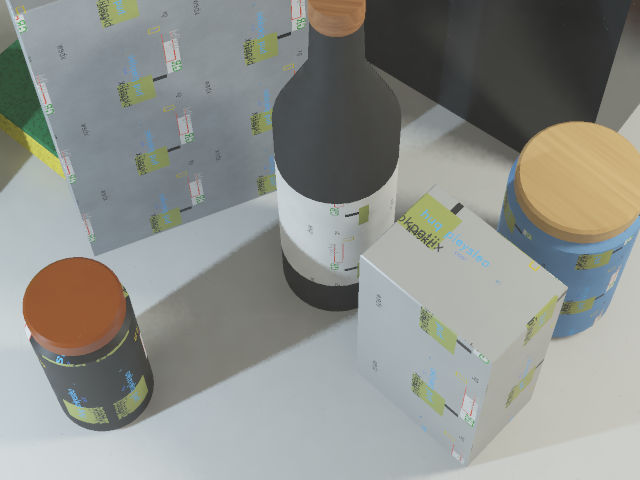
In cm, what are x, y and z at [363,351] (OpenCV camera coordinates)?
(2.8, 7.2, 89.4)

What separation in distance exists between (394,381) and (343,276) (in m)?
0.077

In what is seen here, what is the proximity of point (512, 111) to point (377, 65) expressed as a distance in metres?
0.123

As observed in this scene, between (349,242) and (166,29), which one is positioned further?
(349,242)

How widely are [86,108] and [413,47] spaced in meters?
0.275

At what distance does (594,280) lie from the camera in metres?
0.867

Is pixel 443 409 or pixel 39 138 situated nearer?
pixel 443 409

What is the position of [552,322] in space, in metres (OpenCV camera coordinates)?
(0.135, 0.048, 0.806)

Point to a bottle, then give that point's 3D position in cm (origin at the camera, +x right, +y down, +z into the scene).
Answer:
(334, 158), at (0.8, -4.6, 78.6)

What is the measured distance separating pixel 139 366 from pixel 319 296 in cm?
13.9

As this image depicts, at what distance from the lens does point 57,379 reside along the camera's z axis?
33.16 inches

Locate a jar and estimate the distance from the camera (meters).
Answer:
[575,213], 0.821 meters

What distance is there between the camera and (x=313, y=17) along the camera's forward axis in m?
0.711

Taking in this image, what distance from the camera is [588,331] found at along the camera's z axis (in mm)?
947

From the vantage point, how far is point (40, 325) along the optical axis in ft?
2.632

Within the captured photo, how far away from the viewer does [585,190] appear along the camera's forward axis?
0.829 metres

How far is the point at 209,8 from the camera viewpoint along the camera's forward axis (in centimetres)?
79.4

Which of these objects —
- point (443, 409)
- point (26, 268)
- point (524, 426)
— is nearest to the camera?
point (443, 409)

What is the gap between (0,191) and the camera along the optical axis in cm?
100.4
